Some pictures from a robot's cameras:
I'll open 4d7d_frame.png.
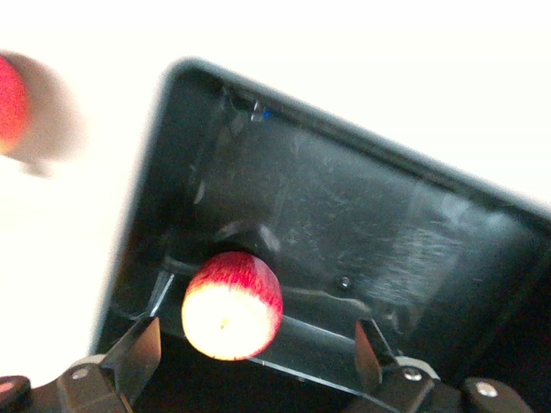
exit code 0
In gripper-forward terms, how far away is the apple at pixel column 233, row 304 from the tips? 59 mm
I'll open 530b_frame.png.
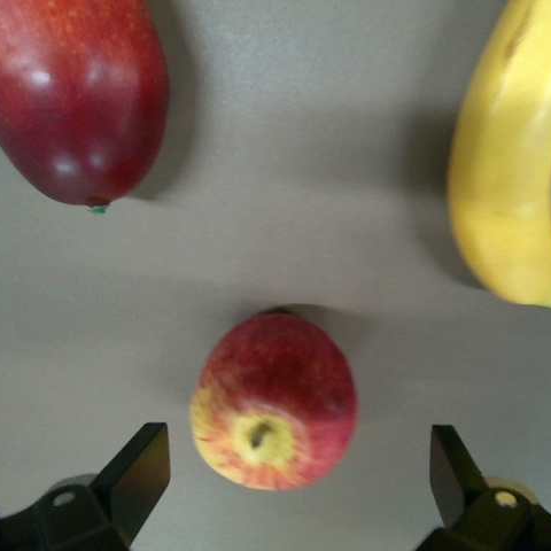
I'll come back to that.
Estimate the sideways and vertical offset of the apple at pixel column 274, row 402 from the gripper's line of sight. left by 9 mm, up by 16 mm
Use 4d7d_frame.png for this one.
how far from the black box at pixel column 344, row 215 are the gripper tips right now 138 mm
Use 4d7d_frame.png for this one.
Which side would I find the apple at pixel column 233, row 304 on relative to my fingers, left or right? left
